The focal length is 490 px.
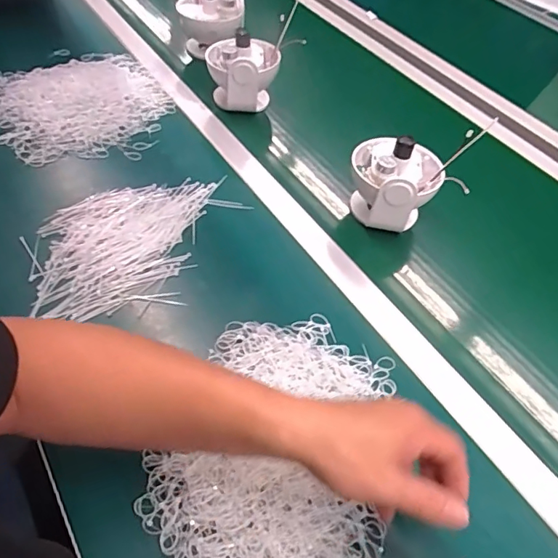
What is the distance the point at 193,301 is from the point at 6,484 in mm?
316

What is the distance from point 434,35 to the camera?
1.90m

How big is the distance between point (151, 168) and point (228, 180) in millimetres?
107

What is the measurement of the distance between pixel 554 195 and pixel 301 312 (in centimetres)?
48.1

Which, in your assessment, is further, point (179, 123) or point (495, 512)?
point (179, 123)

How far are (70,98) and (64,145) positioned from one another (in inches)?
3.93

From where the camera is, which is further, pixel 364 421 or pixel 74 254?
pixel 74 254

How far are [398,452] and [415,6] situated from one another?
6.380 feet

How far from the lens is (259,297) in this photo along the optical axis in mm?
546

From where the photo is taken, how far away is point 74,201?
628 mm

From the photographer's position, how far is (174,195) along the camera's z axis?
0.64 m

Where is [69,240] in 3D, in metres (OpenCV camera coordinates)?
(-0.248, -0.045, 0.576)

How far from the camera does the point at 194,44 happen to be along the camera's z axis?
3.029ft

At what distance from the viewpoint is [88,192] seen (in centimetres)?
63.6

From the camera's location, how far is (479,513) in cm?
43.6

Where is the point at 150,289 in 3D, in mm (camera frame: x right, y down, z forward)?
(-145, 12, 546)

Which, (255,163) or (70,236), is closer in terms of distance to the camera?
(70,236)

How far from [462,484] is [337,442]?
0.11m

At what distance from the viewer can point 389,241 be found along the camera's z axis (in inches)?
26.07

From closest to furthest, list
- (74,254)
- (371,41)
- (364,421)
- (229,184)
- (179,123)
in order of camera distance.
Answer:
(364,421) → (74,254) → (229,184) → (179,123) → (371,41)

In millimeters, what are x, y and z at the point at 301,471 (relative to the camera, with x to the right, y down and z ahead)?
(19, 161, 408)

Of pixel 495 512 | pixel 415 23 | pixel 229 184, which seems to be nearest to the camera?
pixel 495 512

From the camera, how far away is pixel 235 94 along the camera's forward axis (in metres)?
0.76
